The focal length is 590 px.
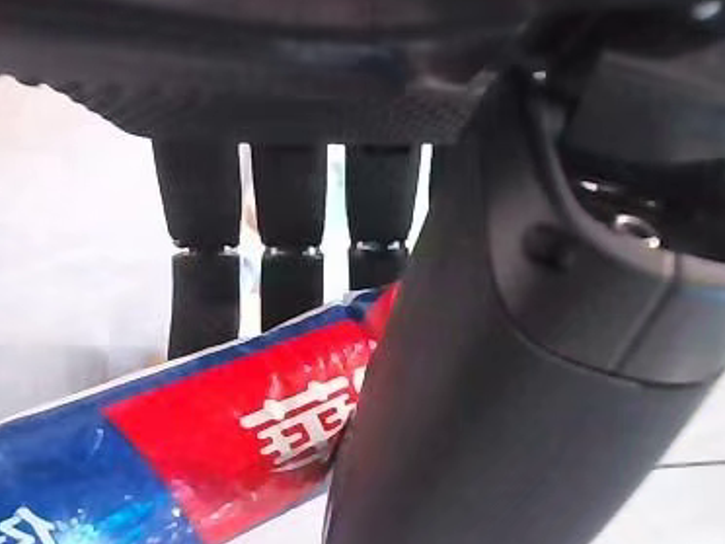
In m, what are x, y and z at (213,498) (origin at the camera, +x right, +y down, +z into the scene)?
(-0.024, 0.036, 0.092)

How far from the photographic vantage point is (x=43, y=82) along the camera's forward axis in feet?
0.200

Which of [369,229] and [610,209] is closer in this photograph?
[610,209]

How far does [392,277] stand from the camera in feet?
0.452

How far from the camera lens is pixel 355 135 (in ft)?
0.323

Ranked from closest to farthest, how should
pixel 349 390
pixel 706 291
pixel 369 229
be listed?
pixel 706 291 → pixel 349 390 → pixel 369 229

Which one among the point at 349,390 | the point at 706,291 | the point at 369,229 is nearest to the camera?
the point at 706,291

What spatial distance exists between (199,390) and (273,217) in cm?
5.5

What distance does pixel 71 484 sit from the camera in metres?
0.084

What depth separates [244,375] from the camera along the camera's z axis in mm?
100

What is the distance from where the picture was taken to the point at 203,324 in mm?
140

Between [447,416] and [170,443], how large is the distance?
2.06 inches

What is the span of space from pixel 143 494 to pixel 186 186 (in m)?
0.068

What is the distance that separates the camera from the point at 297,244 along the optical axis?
0.147 m

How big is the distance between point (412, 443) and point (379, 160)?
77mm

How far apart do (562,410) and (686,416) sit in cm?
1.3

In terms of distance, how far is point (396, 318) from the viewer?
66 millimetres

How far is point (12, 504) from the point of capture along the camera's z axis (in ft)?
0.263

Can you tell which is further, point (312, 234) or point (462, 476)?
point (312, 234)

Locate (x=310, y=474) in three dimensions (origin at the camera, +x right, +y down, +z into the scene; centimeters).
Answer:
(-0.9, 3.6, 10.1)

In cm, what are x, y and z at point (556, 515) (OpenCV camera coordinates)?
(2.1, 2.6, 6.2)

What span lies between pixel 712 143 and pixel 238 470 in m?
0.079

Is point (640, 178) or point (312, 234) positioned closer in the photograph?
point (640, 178)
